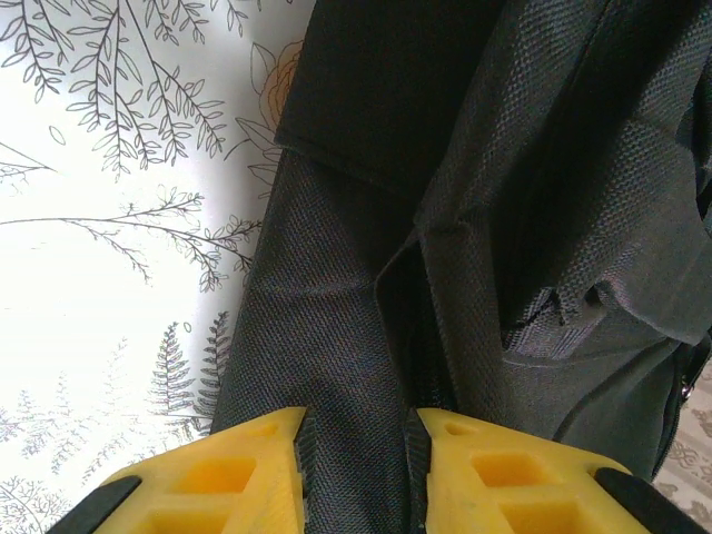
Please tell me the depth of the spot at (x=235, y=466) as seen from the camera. about 73 mm
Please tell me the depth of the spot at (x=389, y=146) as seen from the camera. about 121 mm
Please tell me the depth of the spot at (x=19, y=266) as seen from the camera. about 129 mm
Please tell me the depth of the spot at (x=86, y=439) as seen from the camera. about 164 mm
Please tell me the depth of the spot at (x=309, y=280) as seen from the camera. about 127 mm
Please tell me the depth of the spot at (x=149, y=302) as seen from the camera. about 157 mm
